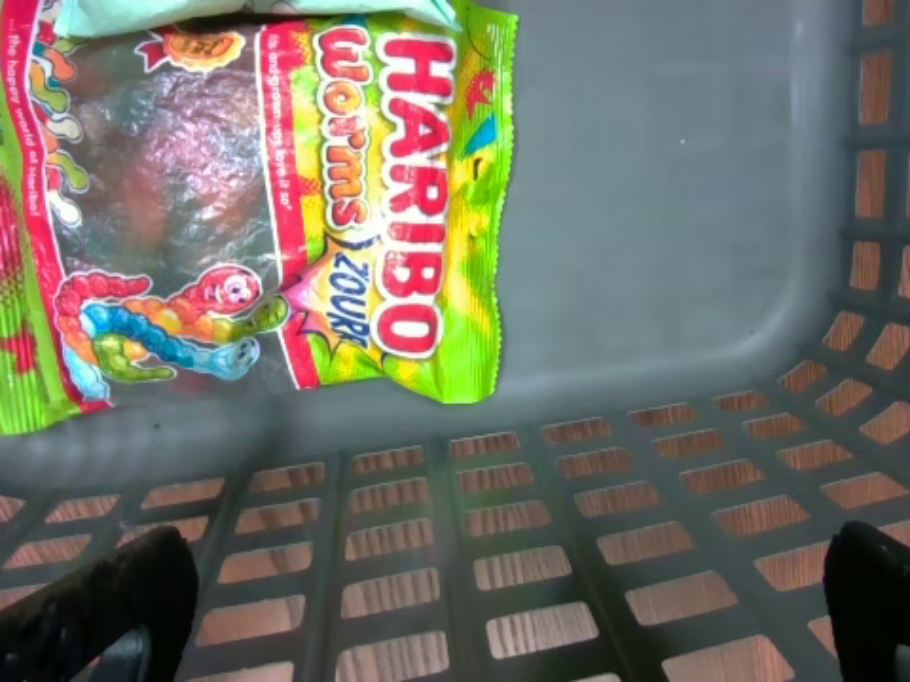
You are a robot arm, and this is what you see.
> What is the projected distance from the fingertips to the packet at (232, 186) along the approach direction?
The forward offset of the packet at (232, 186) from the gripper's fingertips along the tool axis is 122 millimetres.
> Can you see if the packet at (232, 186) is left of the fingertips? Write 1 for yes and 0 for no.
1
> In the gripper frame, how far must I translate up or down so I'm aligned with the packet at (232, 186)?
Relative to where the jaws point in the wrist view, the packet at (232, 186) is 32 millimetres up.
